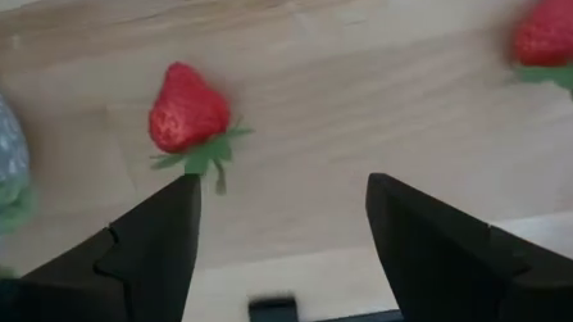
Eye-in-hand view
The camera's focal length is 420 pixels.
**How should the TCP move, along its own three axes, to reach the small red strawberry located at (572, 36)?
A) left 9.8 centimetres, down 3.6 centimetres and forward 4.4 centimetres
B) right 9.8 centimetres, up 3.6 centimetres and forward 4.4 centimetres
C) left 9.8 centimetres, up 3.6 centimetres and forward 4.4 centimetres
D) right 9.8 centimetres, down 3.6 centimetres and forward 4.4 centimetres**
B

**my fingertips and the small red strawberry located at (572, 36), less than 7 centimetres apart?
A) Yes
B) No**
B

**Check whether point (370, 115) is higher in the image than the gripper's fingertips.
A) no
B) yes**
B

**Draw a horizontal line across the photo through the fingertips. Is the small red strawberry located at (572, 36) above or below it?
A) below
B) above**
B

